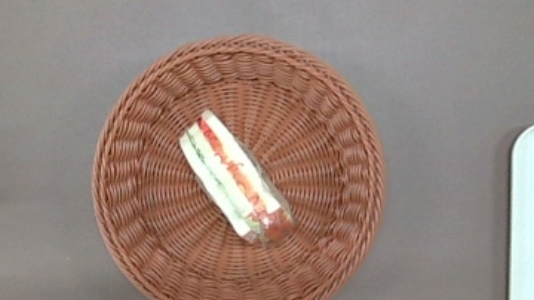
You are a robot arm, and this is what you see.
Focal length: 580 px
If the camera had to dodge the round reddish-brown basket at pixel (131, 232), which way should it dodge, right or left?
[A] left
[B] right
[B] right
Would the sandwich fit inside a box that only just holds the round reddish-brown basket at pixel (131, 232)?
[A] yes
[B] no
[A] yes
